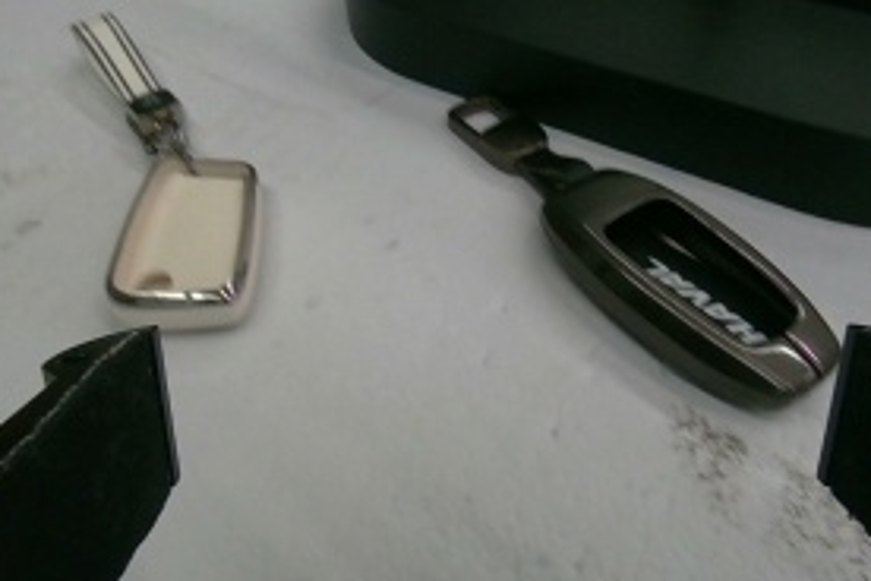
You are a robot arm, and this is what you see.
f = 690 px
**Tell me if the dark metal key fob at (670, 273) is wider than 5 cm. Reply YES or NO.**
NO.

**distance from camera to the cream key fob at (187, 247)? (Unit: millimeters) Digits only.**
207

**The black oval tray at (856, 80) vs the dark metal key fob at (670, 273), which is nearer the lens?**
dark metal key fob

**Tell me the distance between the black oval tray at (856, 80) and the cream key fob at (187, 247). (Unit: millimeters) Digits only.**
248

